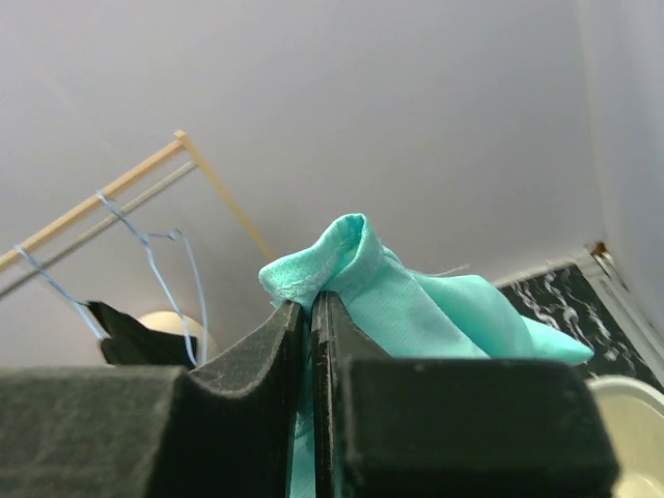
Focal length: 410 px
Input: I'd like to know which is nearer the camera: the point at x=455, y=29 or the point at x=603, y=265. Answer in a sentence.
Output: Between the point at x=603, y=265 and the point at x=455, y=29, the nearer to the camera turns out to be the point at x=455, y=29.
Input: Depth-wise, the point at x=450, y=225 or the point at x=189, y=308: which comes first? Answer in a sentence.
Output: Depth-wise, of the point at x=450, y=225 and the point at x=189, y=308, the nearer is the point at x=450, y=225.
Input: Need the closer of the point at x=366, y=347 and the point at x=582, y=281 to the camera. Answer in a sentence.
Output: Looking at the point at x=366, y=347 and the point at x=582, y=281, the camera sits closer to the point at x=366, y=347.
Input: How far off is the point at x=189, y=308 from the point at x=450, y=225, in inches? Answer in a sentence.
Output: A straight line from the point at x=450, y=225 to the point at x=189, y=308 would be 25.5 inches long.
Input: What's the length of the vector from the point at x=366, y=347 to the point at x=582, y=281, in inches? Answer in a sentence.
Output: The direct distance between the point at x=366, y=347 and the point at x=582, y=281 works out to 33.8 inches.
